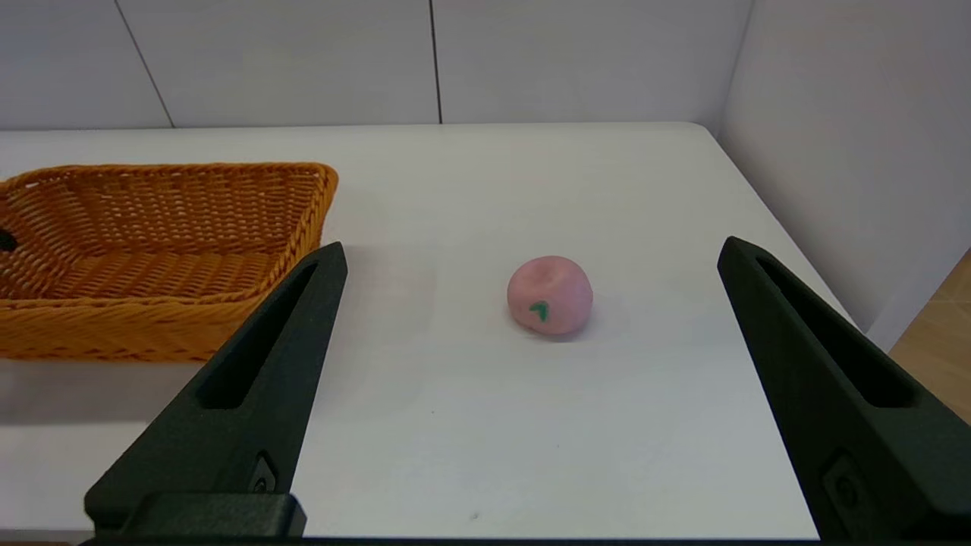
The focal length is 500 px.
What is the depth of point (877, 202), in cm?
39.1
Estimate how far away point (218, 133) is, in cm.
65.2
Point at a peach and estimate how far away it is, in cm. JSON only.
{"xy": [550, 294], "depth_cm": 34.7}
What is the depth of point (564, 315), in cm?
35.2
